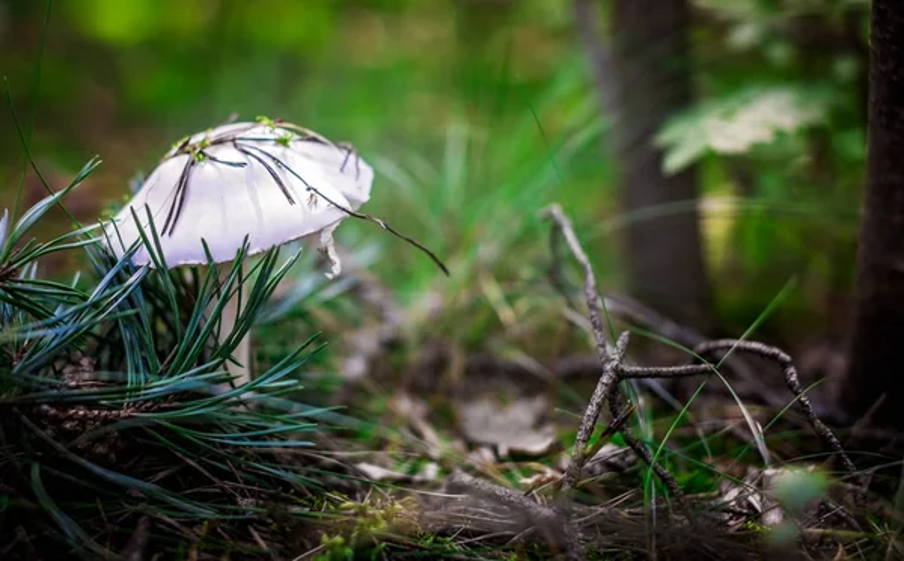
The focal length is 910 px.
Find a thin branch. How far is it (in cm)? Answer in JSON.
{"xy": [594, 413], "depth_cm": 27.3}
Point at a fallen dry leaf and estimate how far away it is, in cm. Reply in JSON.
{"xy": [508, 426], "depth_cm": 37.5}
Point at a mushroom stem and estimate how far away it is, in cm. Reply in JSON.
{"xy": [229, 328], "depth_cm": 31.7}
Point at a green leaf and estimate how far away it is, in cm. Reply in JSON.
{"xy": [740, 122], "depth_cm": 38.5}
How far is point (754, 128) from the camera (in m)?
0.379
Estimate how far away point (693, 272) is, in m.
0.451
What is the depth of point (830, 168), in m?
0.449
